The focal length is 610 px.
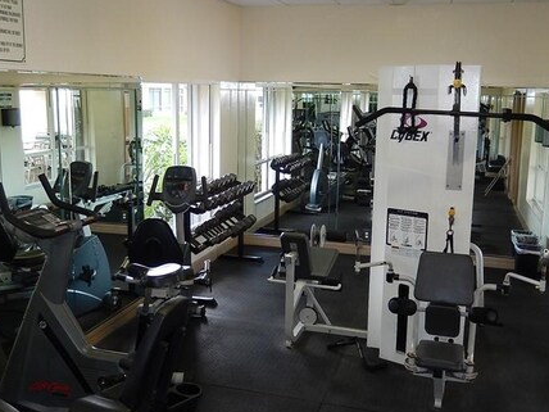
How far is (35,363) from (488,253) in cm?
528

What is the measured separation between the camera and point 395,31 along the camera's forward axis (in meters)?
6.55

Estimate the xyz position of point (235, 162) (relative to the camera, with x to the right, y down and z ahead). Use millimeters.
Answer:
(-462, -516, 7151)

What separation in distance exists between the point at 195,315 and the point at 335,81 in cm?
321

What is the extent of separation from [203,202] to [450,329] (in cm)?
231

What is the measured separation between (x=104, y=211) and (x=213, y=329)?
4.33 ft

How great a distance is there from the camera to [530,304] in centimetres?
566

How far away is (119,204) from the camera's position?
5049 millimetres

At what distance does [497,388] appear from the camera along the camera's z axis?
4.07m

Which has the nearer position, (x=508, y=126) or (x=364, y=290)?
(x=364, y=290)

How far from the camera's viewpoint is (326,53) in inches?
269

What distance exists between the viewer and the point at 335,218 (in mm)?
7832

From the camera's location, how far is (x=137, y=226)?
4.73 metres

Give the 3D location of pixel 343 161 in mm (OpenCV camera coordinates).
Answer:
(888, -583, 7853)

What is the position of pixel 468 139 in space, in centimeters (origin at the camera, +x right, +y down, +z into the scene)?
(125, -43, 391)

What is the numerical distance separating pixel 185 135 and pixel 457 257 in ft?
11.9

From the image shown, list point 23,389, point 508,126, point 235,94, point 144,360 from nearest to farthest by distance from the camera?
1. point 144,360
2. point 23,389
3. point 235,94
4. point 508,126

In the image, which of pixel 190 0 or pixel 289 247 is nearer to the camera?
pixel 289 247

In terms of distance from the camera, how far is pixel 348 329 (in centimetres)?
479

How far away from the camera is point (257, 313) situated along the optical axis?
5.28 meters

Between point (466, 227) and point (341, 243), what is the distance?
350cm

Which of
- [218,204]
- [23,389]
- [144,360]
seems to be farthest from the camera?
[218,204]

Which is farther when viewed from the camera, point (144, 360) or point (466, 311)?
point (466, 311)
